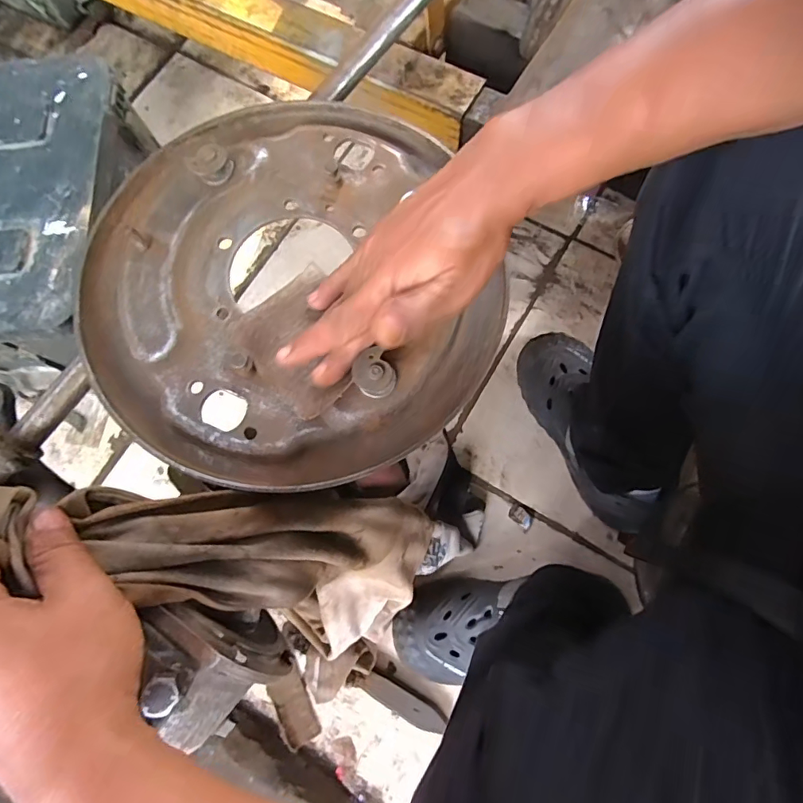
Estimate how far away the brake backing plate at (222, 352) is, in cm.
33.3
